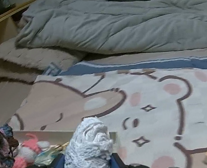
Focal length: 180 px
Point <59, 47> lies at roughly 76.9 cm from the camera.
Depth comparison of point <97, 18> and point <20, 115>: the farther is point <97, 18>.
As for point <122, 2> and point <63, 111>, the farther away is point <122, 2>.
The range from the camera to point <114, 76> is 56.4 cm.
